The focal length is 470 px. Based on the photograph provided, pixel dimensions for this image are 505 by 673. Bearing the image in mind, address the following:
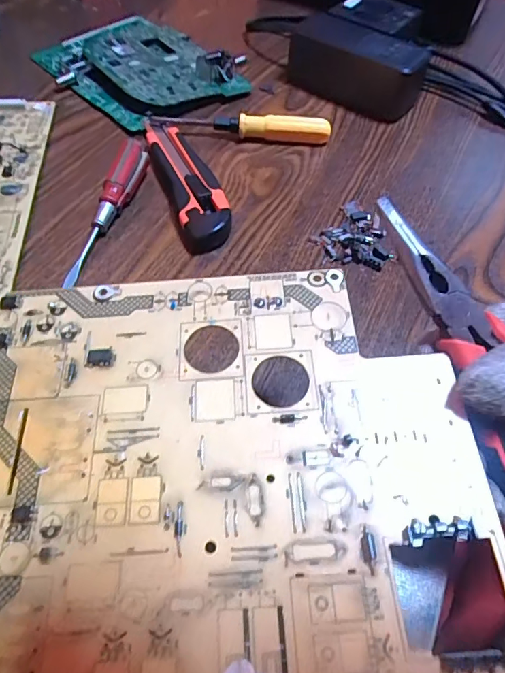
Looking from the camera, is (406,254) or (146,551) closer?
(146,551)

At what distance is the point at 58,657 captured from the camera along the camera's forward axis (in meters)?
0.149

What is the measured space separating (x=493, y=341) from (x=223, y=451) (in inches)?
4.82

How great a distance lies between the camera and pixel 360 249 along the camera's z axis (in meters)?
0.349

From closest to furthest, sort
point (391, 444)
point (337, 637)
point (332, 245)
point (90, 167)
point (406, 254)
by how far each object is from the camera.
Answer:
1. point (337, 637)
2. point (391, 444)
3. point (406, 254)
4. point (332, 245)
5. point (90, 167)

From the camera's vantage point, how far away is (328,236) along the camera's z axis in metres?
0.359

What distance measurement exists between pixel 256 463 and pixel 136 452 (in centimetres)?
4.7

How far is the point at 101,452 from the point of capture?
183 mm

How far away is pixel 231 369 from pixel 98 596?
9.5cm

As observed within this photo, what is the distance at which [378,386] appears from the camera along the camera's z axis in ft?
0.642

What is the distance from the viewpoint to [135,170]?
374 millimetres

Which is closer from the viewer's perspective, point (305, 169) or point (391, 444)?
point (391, 444)

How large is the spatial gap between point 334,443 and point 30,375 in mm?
131

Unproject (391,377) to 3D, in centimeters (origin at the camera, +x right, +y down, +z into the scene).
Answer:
(5.9, 1.7, 19.7)

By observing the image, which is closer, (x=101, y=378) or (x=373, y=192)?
(x=101, y=378)

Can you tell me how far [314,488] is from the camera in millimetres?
174

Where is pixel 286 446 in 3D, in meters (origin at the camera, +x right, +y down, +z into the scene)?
(0.013, 0.043, 0.183)

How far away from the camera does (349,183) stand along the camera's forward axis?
39.9 centimetres

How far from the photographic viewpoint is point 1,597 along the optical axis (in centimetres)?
15.8

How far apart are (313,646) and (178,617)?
4.5 cm

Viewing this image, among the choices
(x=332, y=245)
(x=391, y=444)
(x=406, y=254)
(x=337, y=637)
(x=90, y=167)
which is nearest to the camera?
(x=337, y=637)

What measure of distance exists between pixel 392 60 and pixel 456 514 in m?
0.411

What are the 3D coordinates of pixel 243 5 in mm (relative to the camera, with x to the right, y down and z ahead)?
(-12, -431, 614)
